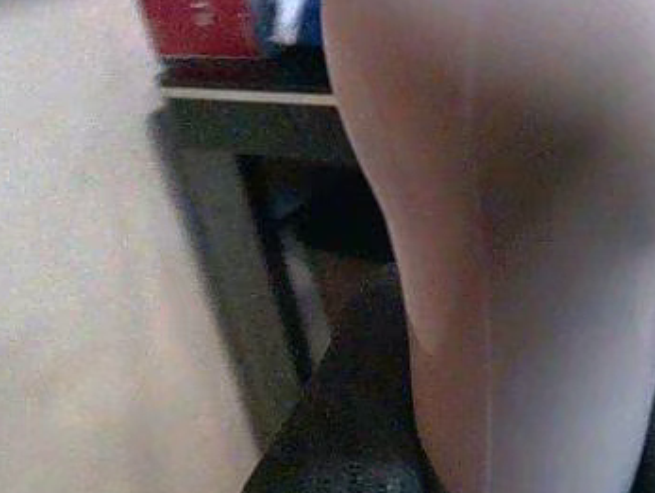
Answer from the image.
How far away from the viewer does pixel <635, 454> sit? Tell me briefly.
It's about 0.062 m away.

quick check: pixel <202, 46> or pixel <493, 452> closer to cam? Tell me briefly.
Going with pixel <493, 452>.

In this picture, how far from the camera is pixel <627, 486>? Tell me briefly.
0.063 m.

Camera distance of pixel <214, 186>? Tell me briefly.
Roughly 0.850 m from the viewpoint.

Find the distance between pixel <253, 303> and the camera. Tell me briefly.
The depth is 0.915 m.

Q: distance between pixel <627, 486> and pixel <308, 259>? Tell me briefly.
Estimated: 0.889 m.

depth from camera for pixel <308, 259>
Tell me briefly.
It's roughly 0.950 m from the lens.

dist pixel <202, 46> to pixel <635, 454>? Tell me briefly.
Looks like 0.807 m.

